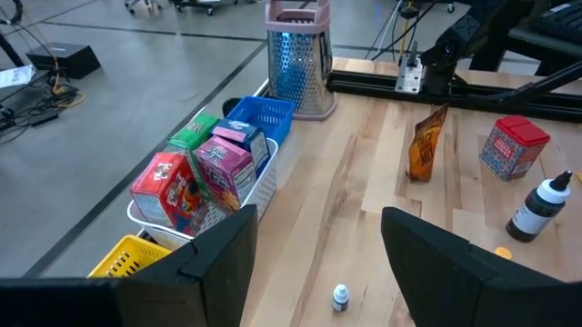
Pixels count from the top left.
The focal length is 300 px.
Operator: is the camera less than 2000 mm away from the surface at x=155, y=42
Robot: No.
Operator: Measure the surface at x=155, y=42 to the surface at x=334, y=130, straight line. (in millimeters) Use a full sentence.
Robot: The vector from the surface at x=155, y=42 to the surface at x=334, y=130 has a length of 3399 mm.
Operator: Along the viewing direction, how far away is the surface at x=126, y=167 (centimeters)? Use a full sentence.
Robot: From where the picture was taken, the surface at x=126, y=167 is about 185.0 cm away.
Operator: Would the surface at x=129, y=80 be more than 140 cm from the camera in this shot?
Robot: Yes.
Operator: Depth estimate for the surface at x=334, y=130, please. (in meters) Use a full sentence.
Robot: Seen from the camera, the surface at x=334, y=130 lies at a depth of 0.600 m.
